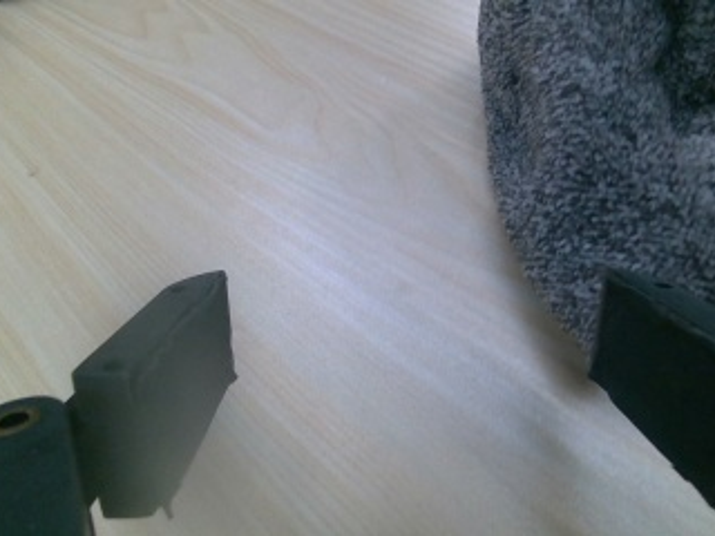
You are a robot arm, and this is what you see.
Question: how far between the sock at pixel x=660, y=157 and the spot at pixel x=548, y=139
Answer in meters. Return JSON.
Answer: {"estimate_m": 0.027}

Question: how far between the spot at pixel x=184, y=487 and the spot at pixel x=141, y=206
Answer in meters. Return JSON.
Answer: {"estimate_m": 0.112}

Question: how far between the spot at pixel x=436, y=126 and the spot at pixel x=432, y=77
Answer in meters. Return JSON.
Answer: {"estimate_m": 0.029}

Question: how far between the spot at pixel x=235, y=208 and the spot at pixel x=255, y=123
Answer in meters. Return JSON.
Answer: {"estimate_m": 0.045}

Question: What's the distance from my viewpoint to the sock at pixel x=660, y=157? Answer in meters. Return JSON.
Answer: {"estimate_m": 0.114}

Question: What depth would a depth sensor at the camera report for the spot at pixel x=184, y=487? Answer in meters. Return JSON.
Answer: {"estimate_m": 0.141}

